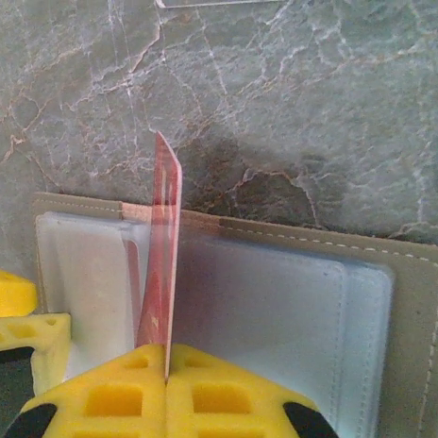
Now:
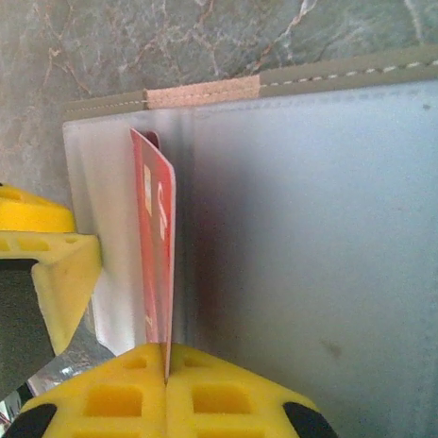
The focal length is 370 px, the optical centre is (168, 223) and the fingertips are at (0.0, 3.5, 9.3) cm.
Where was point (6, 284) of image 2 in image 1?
[8, 373]
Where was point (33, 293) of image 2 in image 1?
[30, 377]
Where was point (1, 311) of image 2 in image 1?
[2, 397]
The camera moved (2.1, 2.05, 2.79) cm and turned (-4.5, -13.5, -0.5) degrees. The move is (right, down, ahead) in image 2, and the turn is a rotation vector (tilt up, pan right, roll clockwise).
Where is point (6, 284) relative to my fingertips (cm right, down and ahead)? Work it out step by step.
Match in image 1: (8, 373)
Lens distortion: small
Without the rotation = (8, 373) rotated by (4.5, 13.5, 0.5) degrees = (105, 330)
Shift in x = 105 − 6 = 99 px
Pixels from centre = 105 − 168 = -63 px
Depth = (focal length × move right − pixels from centre × move ahead) ÷ shift = (370 × 2.1 − (-63) × 2.79) ÷ 99 = (777 − (-175.77)) ÷ 99 = 952.77 ÷ 99 = 9.6 cm
Right of the camera = (x − centre x) × depth ÷ focal length = (6 − 168) × 9.6 ÷ 370 = -4.2 cm
Down from the camera = (y − centre y) × depth ÷ focal length = (284 − 223) × 9.6 ÷ 370 = 1.6 cm
From the fingertips = (right, down, depth) − fingertips = (-4.2, 1.6, 9.6) − (0.0, 3.5, 9.3) = (-4.2, -1.9, 0.3) cm
Between the fingers? maybe
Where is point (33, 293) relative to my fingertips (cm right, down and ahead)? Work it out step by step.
Match in image 1: (30, 377)
Lens distortion: small
Without the rotation = (30, 377) rotated by (4.5, 13.5, 0.5) degrees = (124, 336)
Shift in x = 124 − 33 = 91 px
Pixels from centre = 124 − 168 = -44 px
Depth = (focal length × move right − pixels from centre × move ahead) ÷ shift = (370 × 2.1 − (-44) × 2.79) ÷ 91 = (777 − (-122.76)) ÷ 91 = 899.76 ÷ 91 = 9.9 cm
Right of the camera = (x − centre x) × depth ÷ focal length = (33 − 168) × 9.9 ÷ 370 = -3.6 cm
Down from the camera = (y − centre y) × depth ÷ focal length = (293 − 223) × 9.9 ÷ 370 = 1.9 cm
From the fingertips = (right, down, depth) − fingertips = (-3.6, 1.9, 9.9) − (0.0, 3.5, 9.3) = (-3.6, -1.6, 0.6) cm
Between the fingers? maybe
